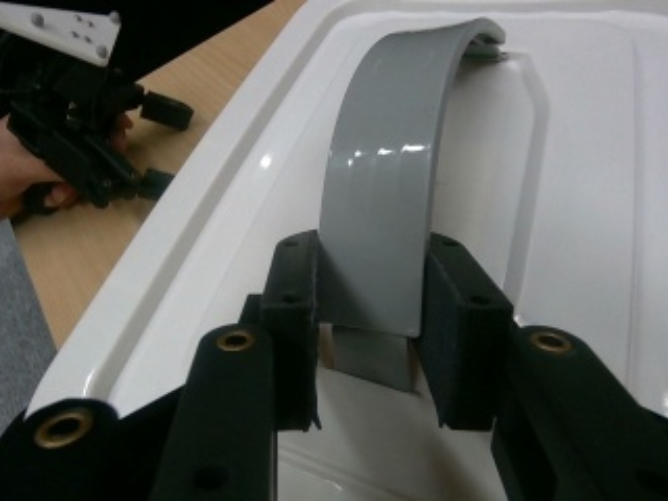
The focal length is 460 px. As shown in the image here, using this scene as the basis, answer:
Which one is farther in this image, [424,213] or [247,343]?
[424,213]

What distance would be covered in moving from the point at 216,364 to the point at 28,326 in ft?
4.328

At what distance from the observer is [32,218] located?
0.367m

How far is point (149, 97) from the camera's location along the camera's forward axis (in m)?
0.375

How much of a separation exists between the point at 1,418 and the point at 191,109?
3.283 ft

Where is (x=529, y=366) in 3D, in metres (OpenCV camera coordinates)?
(0.029, 0.017, 0.068)

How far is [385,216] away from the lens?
0.111 metres

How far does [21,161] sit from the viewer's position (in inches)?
12.00

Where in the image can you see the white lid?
[608,209]

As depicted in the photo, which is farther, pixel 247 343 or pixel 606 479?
pixel 247 343

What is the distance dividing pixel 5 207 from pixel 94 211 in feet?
0.200

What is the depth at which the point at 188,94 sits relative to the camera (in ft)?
1.413

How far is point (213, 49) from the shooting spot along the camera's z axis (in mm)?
470

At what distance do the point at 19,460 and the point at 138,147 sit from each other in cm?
39.0

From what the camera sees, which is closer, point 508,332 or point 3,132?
point 508,332

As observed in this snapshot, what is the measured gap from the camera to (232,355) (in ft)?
0.224

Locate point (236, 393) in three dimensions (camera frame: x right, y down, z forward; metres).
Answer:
(-0.013, 0.019, 0.061)

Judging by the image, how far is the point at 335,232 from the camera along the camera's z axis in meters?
0.120

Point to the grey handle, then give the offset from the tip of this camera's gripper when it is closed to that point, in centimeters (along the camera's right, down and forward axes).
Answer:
[389,176], offset (0.8, -2.4, -0.1)
